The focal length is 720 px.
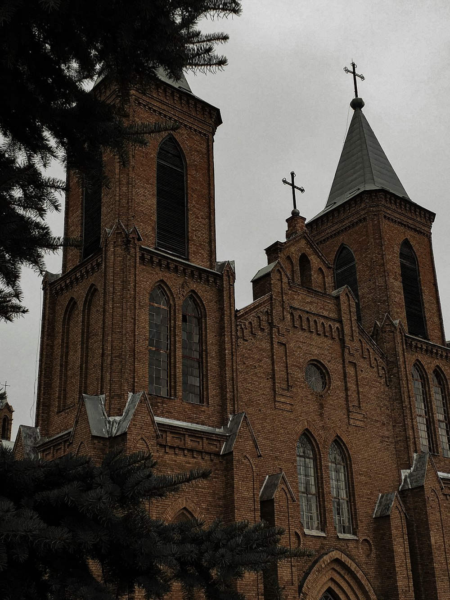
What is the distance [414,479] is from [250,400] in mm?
6291

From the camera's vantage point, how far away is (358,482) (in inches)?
844

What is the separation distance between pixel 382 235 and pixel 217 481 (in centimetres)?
1265

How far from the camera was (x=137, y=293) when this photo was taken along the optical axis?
18.4 metres

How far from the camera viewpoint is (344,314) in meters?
23.5

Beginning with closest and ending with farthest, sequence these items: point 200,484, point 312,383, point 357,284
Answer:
point 200,484 < point 312,383 < point 357,284

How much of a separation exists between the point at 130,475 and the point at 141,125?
2.91 metres

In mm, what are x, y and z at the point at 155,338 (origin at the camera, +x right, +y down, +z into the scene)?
(-1792, 993, 18797)

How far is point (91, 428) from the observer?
16.0 m

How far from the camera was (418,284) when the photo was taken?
27406 mm

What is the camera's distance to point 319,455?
20859 millimetres

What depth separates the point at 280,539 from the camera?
575 cm

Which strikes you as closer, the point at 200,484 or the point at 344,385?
the point at 200,484

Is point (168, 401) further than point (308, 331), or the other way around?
point (308, 331)

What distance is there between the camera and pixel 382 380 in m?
23.9

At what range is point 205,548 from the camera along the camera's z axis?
534 centimetres

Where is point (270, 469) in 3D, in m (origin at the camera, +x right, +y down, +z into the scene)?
(1.22, 4.52, 19.31)

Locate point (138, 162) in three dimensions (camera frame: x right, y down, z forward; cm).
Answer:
(-243, -386, 2033)

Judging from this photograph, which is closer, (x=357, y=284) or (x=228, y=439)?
(x=228, y=439)

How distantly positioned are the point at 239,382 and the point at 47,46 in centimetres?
1484

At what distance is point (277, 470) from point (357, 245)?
36.0 feet

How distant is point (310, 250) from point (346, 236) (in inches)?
178

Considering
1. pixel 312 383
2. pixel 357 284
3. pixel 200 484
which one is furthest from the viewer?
pixel 357 284
